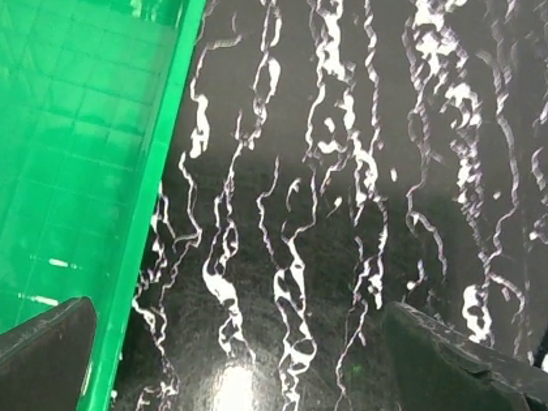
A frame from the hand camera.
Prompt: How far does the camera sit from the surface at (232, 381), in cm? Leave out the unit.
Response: 35.4

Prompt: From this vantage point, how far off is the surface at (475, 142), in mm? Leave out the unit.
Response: 480

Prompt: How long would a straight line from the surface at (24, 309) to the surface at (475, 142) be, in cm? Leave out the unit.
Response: 40.4

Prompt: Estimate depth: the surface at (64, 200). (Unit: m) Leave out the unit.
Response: 0.358

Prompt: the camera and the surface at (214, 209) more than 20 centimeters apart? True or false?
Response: True.

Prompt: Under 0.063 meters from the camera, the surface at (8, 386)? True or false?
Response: False.

